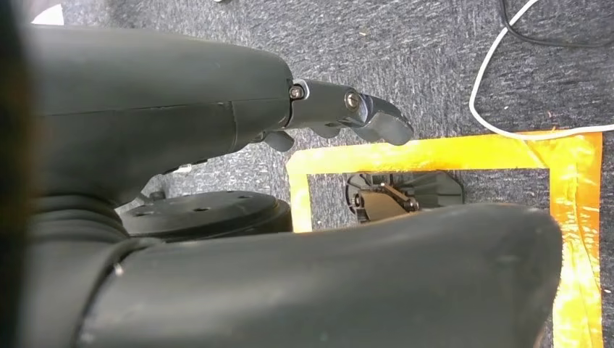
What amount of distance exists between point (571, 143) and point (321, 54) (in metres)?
0.477

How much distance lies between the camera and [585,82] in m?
0.444

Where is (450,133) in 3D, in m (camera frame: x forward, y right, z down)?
(0.555, 0.253, -0.077)

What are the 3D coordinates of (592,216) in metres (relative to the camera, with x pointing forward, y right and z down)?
(0.460, 0.423, 0.059)

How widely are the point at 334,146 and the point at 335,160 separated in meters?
0.033

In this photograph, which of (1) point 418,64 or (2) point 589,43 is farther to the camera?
(1) point 418,64

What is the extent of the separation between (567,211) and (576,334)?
7.84 inches

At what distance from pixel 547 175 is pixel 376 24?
397 millimetres

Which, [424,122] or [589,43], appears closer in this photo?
[589,43]

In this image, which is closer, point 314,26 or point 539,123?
point 539,123

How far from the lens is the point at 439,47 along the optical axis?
21.33 inches

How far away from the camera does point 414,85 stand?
0.577 meters

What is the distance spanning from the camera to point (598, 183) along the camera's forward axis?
17.75 inches

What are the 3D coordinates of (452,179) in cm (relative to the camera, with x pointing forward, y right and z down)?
(55.8, 25.7, 0.5)

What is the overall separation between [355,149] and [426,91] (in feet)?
0.612

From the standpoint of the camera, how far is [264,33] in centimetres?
76.1

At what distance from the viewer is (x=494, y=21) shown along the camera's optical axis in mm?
492

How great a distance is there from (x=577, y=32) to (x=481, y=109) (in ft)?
0.504

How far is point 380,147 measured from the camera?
642 mm

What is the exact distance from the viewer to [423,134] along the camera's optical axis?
582 millimetres

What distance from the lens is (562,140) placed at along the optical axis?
46.5 centimetres
